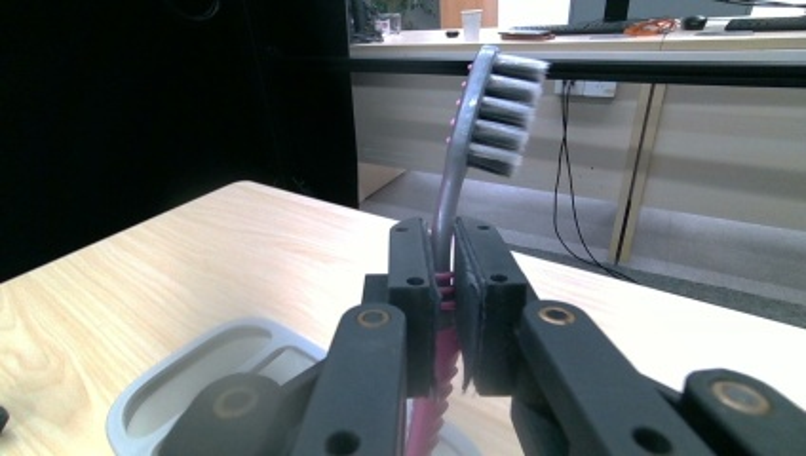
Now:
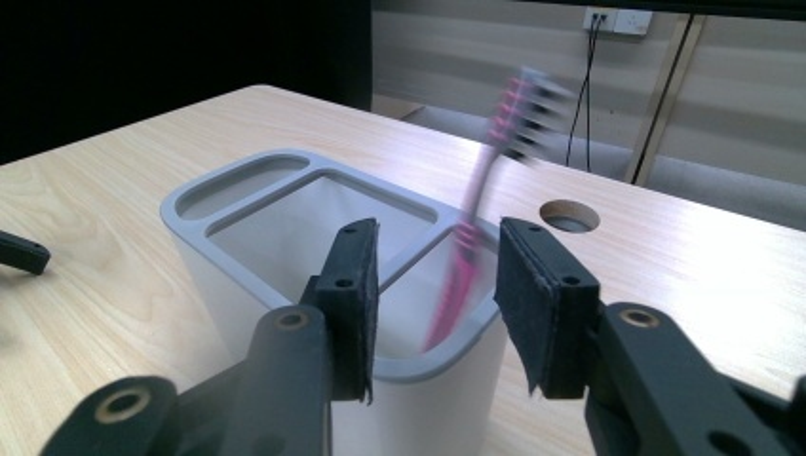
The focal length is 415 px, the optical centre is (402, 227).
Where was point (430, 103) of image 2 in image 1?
[414, 168]
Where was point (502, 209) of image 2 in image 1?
hidden
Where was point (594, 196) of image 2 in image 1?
[579, 296]
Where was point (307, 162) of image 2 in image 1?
[270, 335]
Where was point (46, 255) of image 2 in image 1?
[5, 417]
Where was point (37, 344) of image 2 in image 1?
out of view
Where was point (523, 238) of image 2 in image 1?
on the gripper
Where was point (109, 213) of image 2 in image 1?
[79, 349]
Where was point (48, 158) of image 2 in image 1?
[22, 283]
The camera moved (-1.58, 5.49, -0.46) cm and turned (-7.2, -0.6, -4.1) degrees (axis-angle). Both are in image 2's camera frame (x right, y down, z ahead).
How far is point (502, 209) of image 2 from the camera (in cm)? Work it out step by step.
Match in image 1: hidden, so can't triangulate
Depth by eye ~ 36.5 cm
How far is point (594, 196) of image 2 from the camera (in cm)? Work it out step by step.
Match in image 1: (579, 296)
Lens distortion: small
Corrected for the turn = (579, 296) rotated by (7.2, 0.6, 4.1) degrees = (578, 256)
Shift in y = 256 - 196 = 60 px
Pixels from centre = 256 - 227 = 29 px
Depth = (focal length * move down - pixels from centre * move ahead) / shift = (415 * 5.49 - 29 * (-0.46)) / 60 = (2278.35 - (-13.34)) / 60 = 2291.69 / 60 = 38.2 cm
